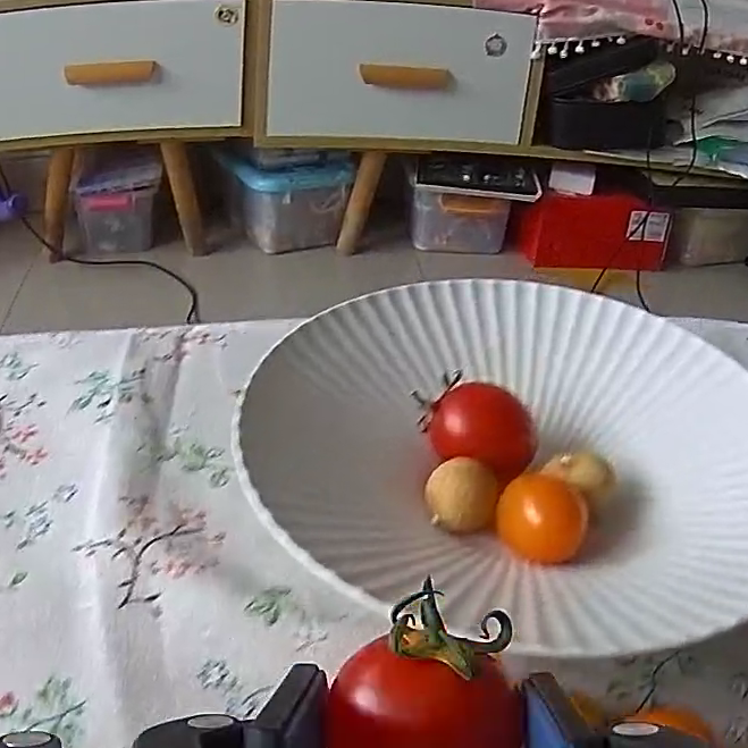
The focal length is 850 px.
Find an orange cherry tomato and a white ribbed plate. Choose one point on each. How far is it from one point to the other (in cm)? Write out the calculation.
Orange cherry tomato: pixel (545, 518), depth: about 28.0 cm
White ribbed plate: pixel (708, 456), depth: about 32.0 cm
Difference in the image plane: about 7.5 cm
Depth difference = 32.0 - 28.0 = 4.0 cm
Distance = sqrt(difference in the image plane^2 + depth difference^2) = sqrt(7.5^2 + 4.0^2) = 8.5 cm
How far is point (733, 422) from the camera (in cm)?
32.6
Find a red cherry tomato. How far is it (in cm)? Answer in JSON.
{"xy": [425, 717], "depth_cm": 13.6}
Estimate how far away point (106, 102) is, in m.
0.991
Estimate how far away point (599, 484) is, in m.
0.301
